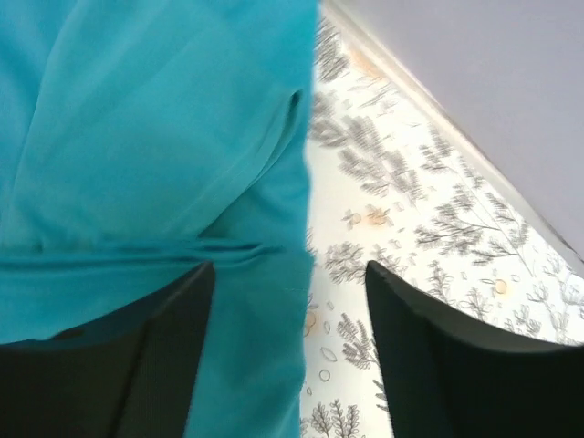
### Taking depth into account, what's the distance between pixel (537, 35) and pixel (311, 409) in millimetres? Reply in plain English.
Estimated: 228 mm.

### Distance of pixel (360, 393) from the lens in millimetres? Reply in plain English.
Roughly 201 mm from the viewpoint.

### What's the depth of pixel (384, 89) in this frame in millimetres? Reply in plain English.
Depth: 227 mm.

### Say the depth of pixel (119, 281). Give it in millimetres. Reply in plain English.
Roughly 155 mm.

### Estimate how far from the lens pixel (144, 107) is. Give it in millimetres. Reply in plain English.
Roughly 174 mm.

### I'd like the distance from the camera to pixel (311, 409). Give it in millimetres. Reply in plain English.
194 mm, roughly.

